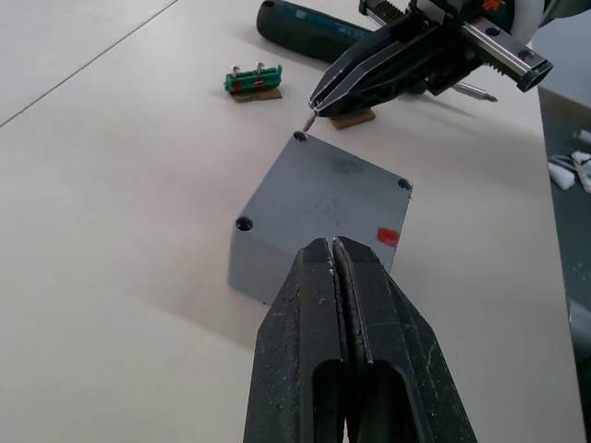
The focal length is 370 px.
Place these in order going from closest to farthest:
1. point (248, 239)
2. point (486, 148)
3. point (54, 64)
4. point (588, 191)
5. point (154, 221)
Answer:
point (248, 239) < point (154, 221) < point (54, 64) < point (486, 148) < point (588, 191)

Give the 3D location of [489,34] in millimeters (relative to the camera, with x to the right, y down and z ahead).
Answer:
(92, -89, 171)

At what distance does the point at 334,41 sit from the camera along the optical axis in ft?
1.071

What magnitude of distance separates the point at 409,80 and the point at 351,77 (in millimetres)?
33

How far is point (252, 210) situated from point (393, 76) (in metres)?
0.098

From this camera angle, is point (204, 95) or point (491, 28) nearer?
point (491, 28)

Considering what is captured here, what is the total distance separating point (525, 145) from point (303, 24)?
0.805 feet

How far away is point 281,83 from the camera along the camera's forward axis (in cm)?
31.7

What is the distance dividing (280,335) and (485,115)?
385mm

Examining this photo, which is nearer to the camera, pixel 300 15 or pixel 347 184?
pixel 347 184

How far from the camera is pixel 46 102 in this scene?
0.248 meters

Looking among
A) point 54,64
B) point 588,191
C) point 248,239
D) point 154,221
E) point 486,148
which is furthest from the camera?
point 588,191

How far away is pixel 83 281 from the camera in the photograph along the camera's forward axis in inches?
7.25

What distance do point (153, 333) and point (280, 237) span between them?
0.080 metres

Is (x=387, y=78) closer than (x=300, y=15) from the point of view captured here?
Yes

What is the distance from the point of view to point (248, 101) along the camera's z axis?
29.4cm

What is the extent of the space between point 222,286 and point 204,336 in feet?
0.093

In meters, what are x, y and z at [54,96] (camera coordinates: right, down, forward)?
(-0.171, -0.088, 0.253)

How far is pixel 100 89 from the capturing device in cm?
26.7

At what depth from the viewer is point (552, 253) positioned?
27.8cm

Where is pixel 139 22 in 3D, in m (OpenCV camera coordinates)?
(-0.142, -0.181, 0.326)

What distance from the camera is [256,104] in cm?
29.4

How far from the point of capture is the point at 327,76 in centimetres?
18.8
